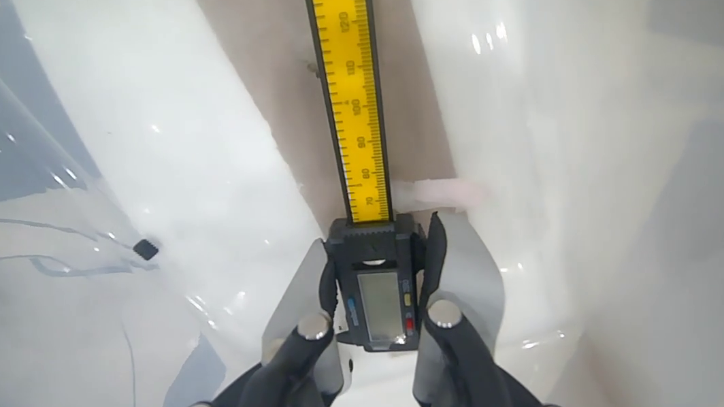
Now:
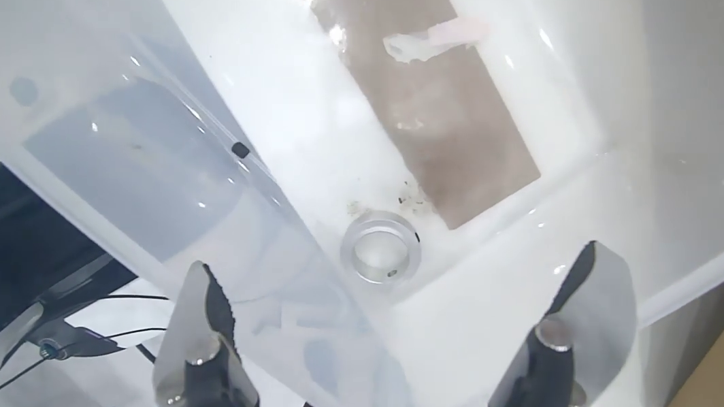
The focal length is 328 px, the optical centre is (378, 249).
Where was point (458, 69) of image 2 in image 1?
hidden
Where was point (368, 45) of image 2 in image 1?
[333, 173]
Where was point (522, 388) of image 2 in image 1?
on the gripper
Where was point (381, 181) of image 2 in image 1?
hidden
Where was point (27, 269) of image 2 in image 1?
out of view
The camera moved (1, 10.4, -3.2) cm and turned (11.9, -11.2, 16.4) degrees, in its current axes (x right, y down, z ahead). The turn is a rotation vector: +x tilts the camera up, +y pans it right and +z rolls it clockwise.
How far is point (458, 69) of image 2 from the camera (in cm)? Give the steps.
Same point in image 1: hidden, so can't triangulate
Depth by eye ≈ 16.8 cm
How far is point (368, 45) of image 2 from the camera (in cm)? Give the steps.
Same point in image 1: (333, 173)
Lens distortion: small
With the camera's turn undone = (333, 173) rotated by (-11.9, 11.2, -16.4) degrees = (388, 248)
Parallax in y = 248 - 45 = 203 px
Pixels from centre = 248 - 249 = -1 px
Depth = (focal length · move down - pixels from centre · move ahead) / parallax = (328 · 10.4 - (-1) · (-3.2)) / 203 = (3411.2 - 3.2) / 203 = 3408 / 203 = 16.8 cm
